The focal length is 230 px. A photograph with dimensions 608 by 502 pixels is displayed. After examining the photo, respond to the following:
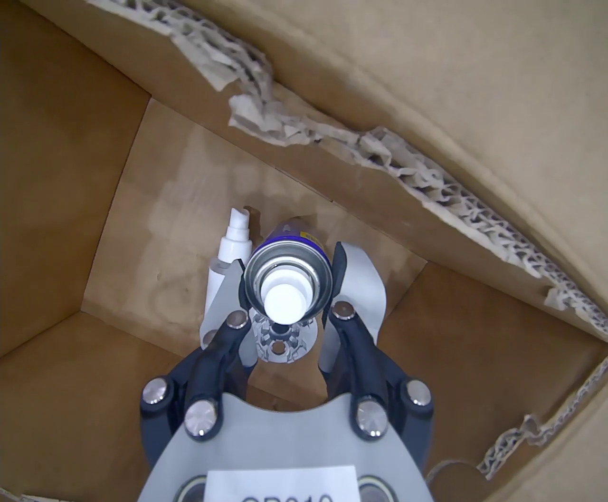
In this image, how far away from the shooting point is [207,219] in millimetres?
214

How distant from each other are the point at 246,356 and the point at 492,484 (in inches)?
5.69

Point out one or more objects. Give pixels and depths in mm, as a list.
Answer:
- cardboard box (95, 157): 161 mm
- white spray bottle (232, 247): 188 mm
- aerosol can (286, 285): 91 mm

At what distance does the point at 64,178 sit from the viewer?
14.5 centimetres

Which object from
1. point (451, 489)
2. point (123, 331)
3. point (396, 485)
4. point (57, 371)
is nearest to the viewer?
point (396, 485)

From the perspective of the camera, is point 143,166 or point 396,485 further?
point 143,166

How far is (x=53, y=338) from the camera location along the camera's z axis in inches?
7.35

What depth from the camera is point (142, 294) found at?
0.746 ft

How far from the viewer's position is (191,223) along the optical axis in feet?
0.701

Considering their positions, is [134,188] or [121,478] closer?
[121,478]

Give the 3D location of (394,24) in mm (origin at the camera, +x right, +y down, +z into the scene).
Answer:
(21, -47, 44)

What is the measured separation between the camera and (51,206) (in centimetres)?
14.6

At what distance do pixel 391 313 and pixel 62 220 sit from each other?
0.987ft

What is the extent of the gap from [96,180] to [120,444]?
0.638 feet

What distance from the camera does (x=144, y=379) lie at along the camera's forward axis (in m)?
0.206

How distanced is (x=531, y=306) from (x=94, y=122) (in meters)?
0.300

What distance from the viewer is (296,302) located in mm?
92

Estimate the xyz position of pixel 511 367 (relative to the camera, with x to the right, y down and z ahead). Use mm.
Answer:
(123, 67, 123)
